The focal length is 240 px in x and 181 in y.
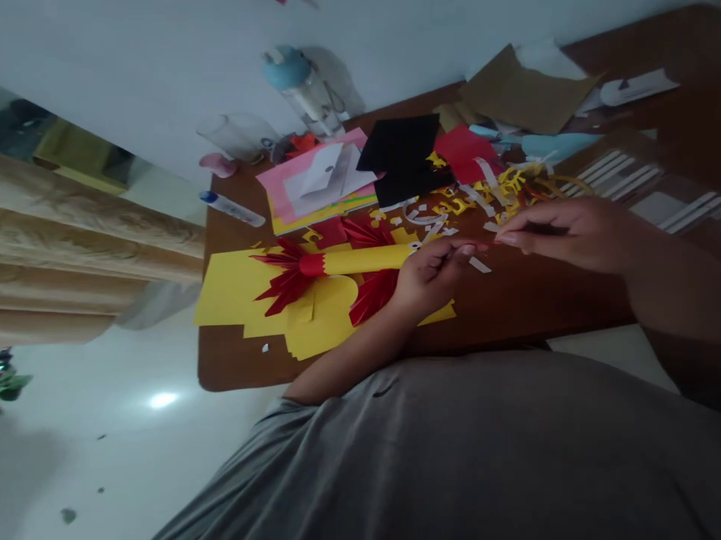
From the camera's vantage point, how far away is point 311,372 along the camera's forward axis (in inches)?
12.88

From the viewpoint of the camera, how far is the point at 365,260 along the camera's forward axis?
1.348 ft

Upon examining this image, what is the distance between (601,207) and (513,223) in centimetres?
6.9

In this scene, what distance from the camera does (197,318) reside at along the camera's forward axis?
0.57 meters

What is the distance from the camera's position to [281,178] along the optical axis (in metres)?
0.60

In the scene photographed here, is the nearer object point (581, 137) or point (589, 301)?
point (589, 301)

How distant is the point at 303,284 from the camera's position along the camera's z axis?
0.47 metres

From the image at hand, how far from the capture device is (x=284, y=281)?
0.46 m

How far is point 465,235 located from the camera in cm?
38.8

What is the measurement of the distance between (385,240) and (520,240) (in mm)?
242

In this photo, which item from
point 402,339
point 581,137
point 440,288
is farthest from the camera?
point 581,137

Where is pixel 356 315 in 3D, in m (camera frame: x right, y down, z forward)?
(-0.005, 0.101, 0.403)

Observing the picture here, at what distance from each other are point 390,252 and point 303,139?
0.48m

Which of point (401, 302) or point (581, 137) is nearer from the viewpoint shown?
point (401, 302)

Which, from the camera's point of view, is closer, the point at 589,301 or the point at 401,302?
the point at 401,302

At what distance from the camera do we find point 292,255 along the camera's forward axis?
0.49m

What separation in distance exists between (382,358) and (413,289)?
0.14 meters

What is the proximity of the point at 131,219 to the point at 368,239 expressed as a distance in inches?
31.40

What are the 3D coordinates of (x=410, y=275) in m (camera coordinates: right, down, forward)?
(0.056, 0.008, 0.256)

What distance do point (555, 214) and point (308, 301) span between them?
41.7 cm

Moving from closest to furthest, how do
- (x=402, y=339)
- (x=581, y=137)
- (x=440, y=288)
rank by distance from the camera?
(x=440, y=288) < (x=402, y=339) < (x=581, y=137)

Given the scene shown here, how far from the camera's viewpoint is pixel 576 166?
32.7 cm

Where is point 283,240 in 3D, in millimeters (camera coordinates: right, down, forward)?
(-147, -78, 508)
